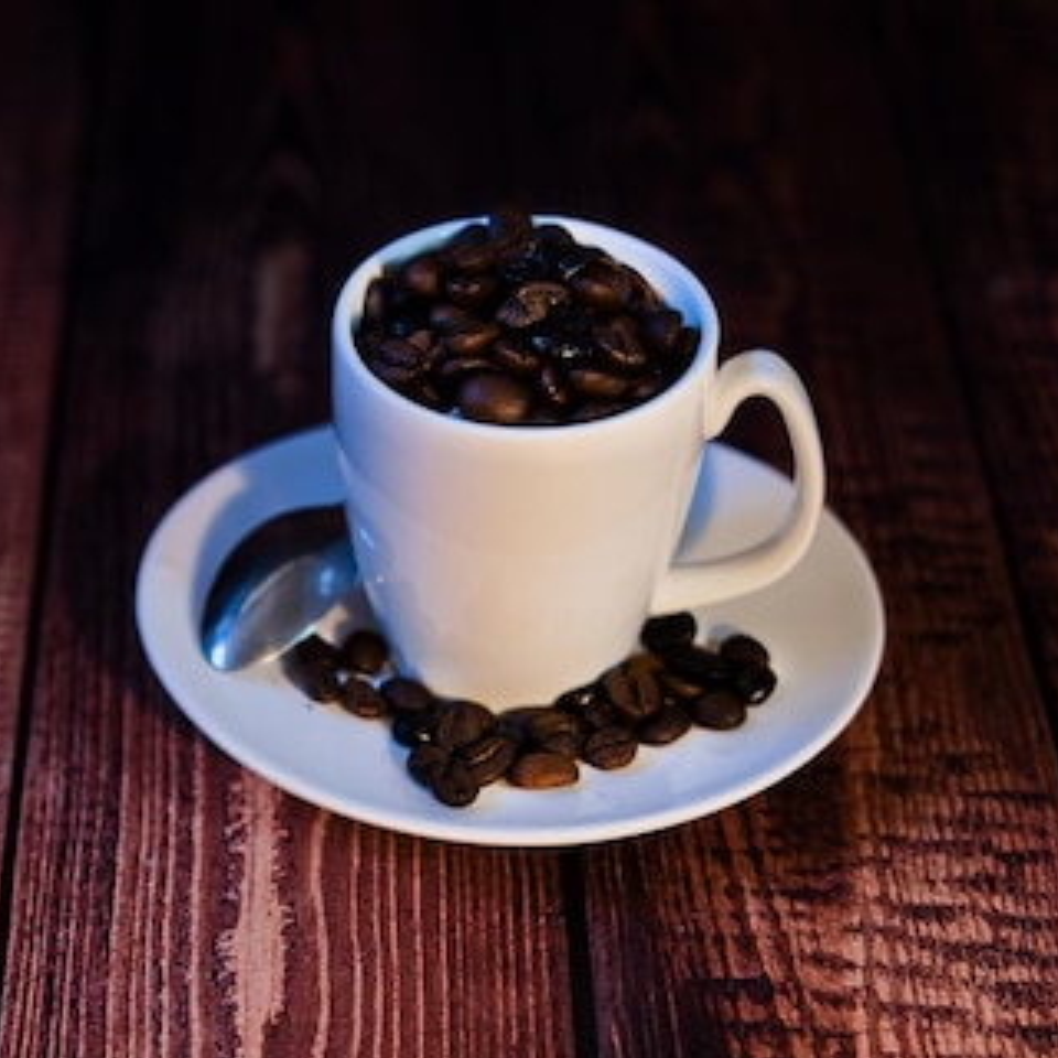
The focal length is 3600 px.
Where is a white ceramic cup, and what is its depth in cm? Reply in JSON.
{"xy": [550, 504], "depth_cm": 55.3}
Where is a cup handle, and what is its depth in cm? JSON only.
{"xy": [798, 510], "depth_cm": 58.2}
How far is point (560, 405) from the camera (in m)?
0.550
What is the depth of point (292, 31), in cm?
79.1
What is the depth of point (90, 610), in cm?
63.9
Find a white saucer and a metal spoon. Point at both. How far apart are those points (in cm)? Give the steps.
White saucer: pixel (514, 818), depth ≈ 56.5 cm
Metal spoon: pixel (276, 586), depth ≈ 60.3 cm
Difference across the image ≈ 5.2 cm
Depth difference = 60.3 - 56.5 = 3.8 cm
Total distance = sqrt(difference across the image^2 + depth difference^2) = sqrt(5.2^2 + 3.8^2) = 6.4 cm
